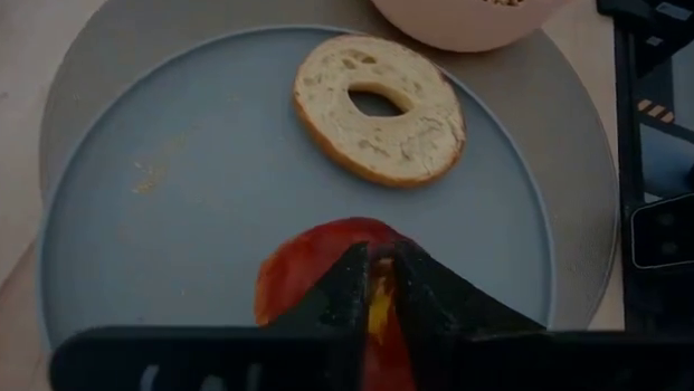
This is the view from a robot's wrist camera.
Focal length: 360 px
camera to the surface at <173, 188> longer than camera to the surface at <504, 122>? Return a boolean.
False
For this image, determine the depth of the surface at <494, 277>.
Roughly 20.9 cm.
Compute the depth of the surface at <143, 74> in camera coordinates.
Roughly 20.8 cm.
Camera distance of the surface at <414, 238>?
Roughly 21.3 cm.
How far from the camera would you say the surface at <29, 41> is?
Roughly 22.3 cm.
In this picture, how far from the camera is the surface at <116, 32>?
Roughly 23.6 cm.
